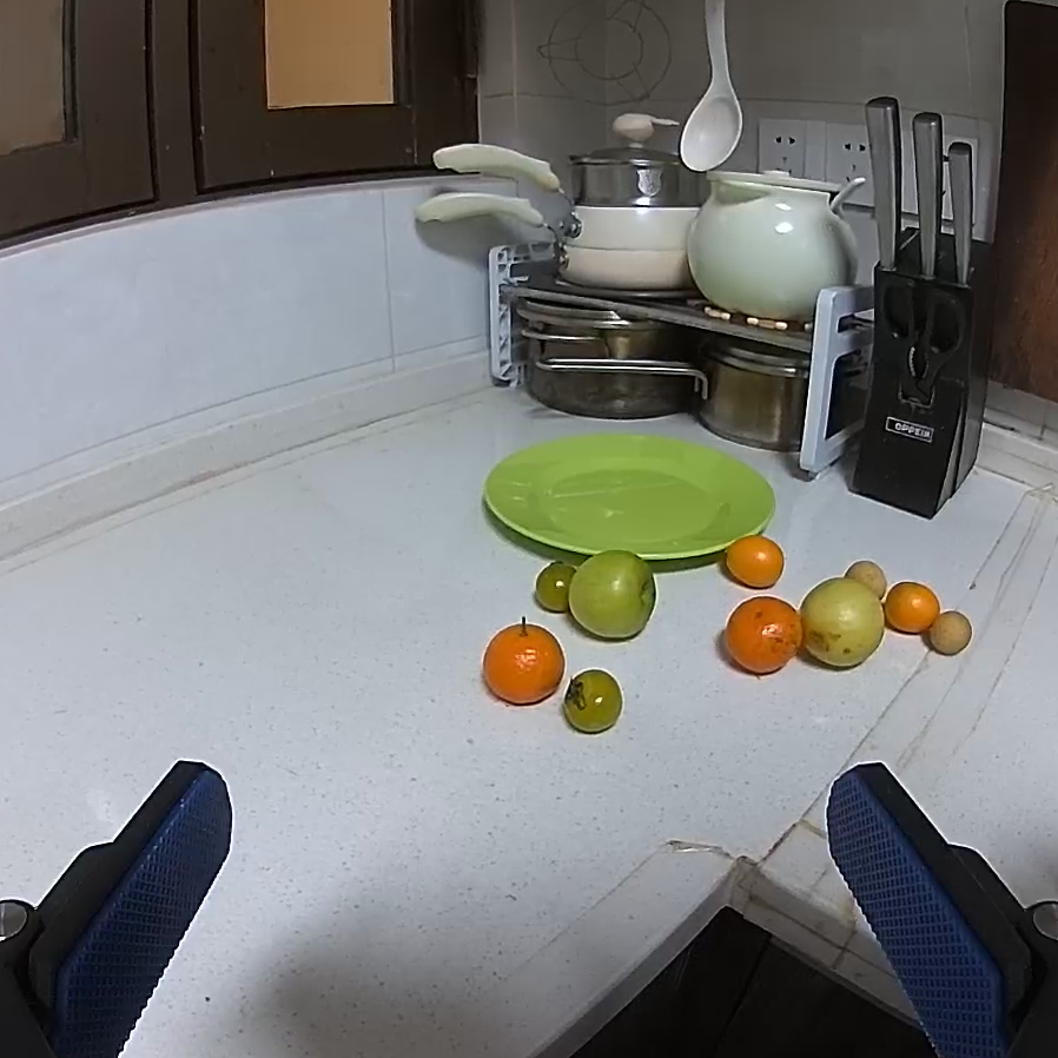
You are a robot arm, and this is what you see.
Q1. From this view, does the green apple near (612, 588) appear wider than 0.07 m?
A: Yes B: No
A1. B

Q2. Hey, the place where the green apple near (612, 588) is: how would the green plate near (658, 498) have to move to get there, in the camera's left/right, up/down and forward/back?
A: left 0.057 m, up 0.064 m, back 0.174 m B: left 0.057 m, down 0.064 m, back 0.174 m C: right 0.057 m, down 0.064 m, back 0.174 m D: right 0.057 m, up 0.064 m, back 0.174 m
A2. B

